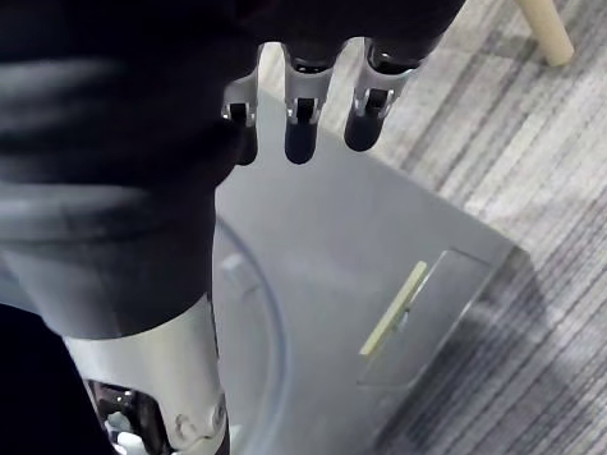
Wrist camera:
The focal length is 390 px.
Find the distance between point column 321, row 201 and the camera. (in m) Maybe 0.257 m.
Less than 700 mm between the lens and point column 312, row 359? Yes.
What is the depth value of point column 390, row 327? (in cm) It's 35.5 cm away.
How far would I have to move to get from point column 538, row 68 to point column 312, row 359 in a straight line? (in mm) Close to 402 mm.
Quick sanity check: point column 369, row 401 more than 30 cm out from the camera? Yes.
